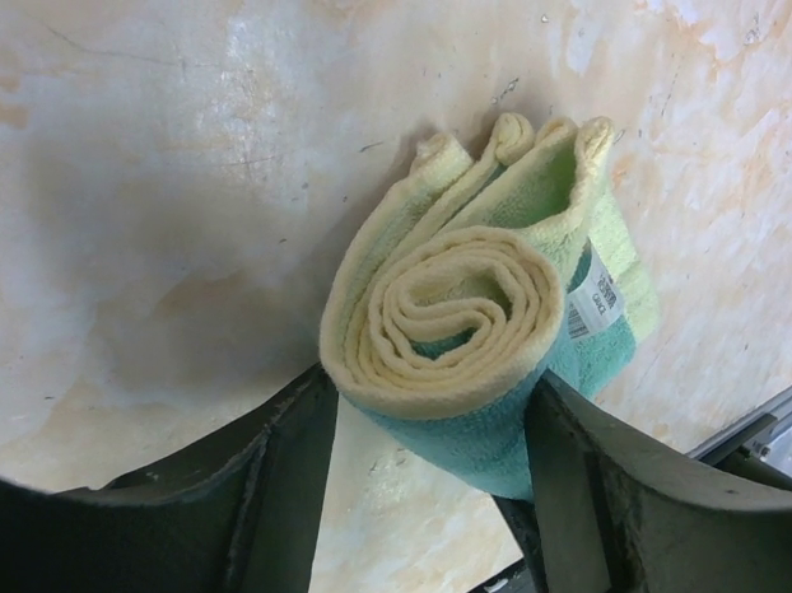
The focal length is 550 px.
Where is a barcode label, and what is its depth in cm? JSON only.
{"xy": [595, 299], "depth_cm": 16.3}
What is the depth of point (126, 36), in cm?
9.3
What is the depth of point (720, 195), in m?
0.266
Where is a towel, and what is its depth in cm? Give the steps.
Pixel: (487, 236)
Edge pixels: (392, 434), (612, 131)
Size in pixels = √((612 - 392)² + (434 - 131)²) = 374 px
Actual size ≈ 9.4 cm
Depth = focal length · actual size / size in pixels = 550 · 9.4 / 374 = 13.8 cm
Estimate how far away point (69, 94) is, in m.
0.091
